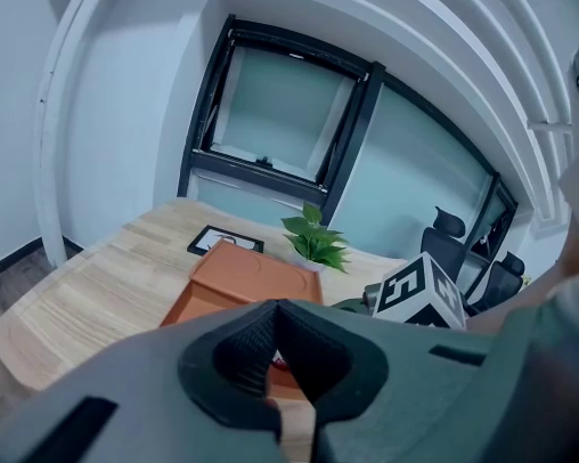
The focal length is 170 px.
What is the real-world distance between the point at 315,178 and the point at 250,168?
47.8cm

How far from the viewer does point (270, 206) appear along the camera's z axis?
3.659 ft

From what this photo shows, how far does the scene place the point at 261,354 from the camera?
0.084 m

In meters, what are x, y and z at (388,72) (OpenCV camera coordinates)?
(0.650, -0.977, 0.758)

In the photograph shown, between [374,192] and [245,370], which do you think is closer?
[245,370]

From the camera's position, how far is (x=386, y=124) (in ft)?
3.129

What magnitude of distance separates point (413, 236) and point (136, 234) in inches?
70.05

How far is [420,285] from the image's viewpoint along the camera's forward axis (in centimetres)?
12.4

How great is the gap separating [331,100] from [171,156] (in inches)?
40.70

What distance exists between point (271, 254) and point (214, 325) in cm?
48.1

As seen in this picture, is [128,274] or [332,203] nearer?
[128,274]

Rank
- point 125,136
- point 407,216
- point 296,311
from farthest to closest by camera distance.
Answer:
point 407,216 > point 125,136 > point 296,311

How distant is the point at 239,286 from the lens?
29.3cm

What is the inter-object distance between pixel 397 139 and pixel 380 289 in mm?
1248

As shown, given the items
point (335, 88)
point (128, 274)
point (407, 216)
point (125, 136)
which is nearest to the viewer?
point (128, 274)

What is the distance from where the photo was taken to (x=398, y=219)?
1258 millimetres

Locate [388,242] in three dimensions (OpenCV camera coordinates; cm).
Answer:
(81.2, 9.7, 133.9)

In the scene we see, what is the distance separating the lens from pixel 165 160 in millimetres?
688

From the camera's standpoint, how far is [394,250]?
1385mm

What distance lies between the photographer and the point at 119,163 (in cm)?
59.5

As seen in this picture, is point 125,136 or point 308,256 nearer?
point 308,256

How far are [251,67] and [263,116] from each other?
34.3 cm

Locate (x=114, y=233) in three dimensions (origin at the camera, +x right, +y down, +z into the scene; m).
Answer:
(-0.468, 0.014, 0.334)
